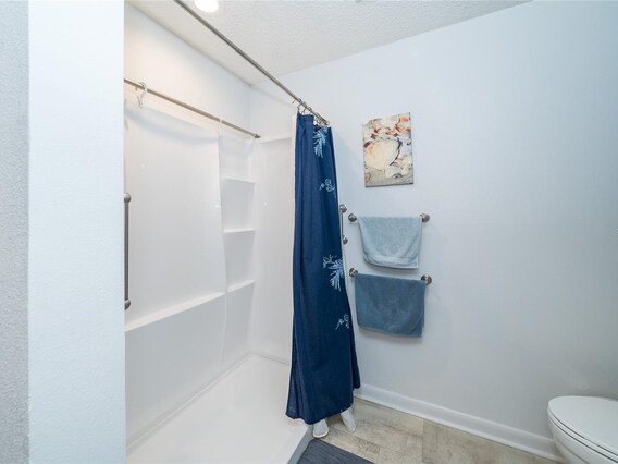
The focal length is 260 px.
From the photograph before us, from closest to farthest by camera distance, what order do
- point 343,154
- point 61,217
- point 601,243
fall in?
point 61,217 < point 601,243 < point 343,154

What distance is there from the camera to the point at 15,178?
1.47 feet

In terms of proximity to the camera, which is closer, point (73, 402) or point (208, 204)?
point (73, 402)

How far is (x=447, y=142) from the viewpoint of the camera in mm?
1530

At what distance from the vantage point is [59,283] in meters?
0.45

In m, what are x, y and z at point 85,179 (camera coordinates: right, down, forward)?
(-0.44, -0.10, 0.50)

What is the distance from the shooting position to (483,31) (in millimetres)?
1439

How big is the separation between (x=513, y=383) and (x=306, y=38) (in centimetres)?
233

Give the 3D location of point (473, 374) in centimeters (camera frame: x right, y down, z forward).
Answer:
(95, 82, 151)

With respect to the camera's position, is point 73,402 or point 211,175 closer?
point 73,402

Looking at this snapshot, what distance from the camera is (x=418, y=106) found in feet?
5.22

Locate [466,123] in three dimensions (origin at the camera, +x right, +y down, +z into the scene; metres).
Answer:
(0.90, -0.62, 1.49)

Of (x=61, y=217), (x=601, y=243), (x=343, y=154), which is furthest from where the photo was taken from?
(x=343, y=154)

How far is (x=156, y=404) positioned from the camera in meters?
1.41

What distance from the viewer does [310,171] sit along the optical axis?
58.4 inches

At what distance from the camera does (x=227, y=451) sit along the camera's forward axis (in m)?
1.29

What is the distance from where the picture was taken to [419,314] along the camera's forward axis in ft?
5.08

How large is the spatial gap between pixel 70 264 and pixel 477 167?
1.77m

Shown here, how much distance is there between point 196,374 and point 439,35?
257 centimetres

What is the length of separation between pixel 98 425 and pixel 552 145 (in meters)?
2.03

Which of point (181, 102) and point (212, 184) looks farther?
point (212, 184)

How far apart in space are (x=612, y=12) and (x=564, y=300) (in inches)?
54.1

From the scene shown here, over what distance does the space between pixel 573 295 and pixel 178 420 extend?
87.4 inches
